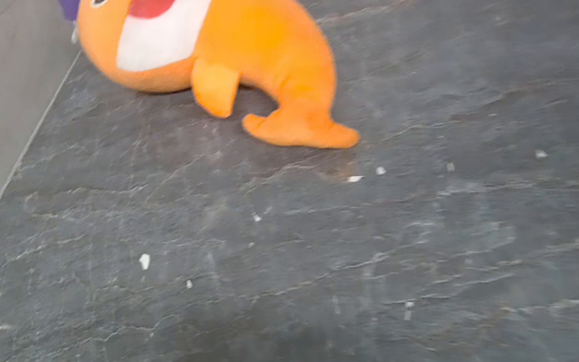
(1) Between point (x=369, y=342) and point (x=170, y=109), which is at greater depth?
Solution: Point (x=170, y=109)
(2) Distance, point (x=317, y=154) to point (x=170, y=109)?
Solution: 125 mm
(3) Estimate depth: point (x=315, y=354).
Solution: 200 mm
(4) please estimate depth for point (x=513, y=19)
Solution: 322 mm
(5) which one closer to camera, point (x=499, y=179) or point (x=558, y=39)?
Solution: Point (x=499, y=179)
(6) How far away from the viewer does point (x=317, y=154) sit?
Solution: 273 mm
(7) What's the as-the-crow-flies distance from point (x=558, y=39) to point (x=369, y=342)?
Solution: 213 mm
